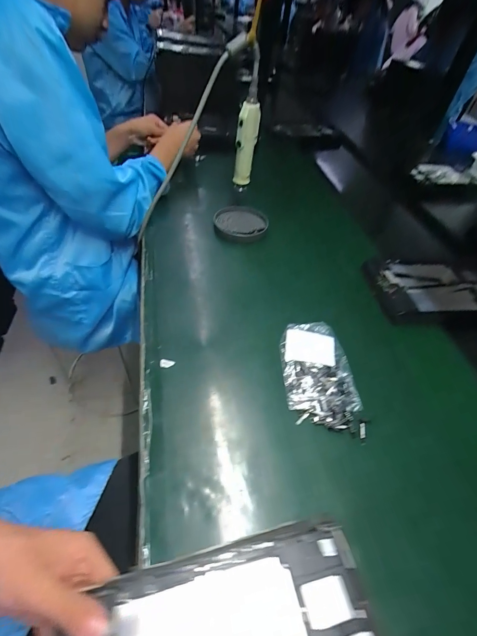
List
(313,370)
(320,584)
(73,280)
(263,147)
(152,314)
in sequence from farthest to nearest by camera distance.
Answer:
(263,147), (73,280), (152,314), (313,370), (320,584)

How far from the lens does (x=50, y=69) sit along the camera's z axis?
0.487 metres

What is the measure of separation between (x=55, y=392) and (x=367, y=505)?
115.8cm

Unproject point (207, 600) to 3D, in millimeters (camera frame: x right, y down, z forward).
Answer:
(-25, 229, 251)

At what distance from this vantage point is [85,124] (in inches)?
20.94

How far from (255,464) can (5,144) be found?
608 mm

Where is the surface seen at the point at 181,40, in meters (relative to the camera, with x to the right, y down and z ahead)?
(-0.189, -0.912, 1.016)

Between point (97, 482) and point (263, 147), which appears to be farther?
point (263, 147)

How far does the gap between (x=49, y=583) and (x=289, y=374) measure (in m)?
0.315

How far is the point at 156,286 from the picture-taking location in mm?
546

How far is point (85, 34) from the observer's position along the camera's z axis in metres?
0.673

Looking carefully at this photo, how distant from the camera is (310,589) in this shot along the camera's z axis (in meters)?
0.264

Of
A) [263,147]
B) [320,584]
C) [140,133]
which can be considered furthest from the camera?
[263,147]

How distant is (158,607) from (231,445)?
0.152 m

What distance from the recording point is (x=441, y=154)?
1.198 metres

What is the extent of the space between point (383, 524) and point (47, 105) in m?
0.749

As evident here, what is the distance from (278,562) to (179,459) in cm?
13.8

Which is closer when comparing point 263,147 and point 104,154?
point 104,154

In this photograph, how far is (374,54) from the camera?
6.137 ft

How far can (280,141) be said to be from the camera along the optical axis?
44.04 inches

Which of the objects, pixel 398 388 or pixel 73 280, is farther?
pixel 73 280

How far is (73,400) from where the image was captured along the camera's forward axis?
1142 millimetres

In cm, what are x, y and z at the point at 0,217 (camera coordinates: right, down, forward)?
(-44.5, -18.9, 58.0)
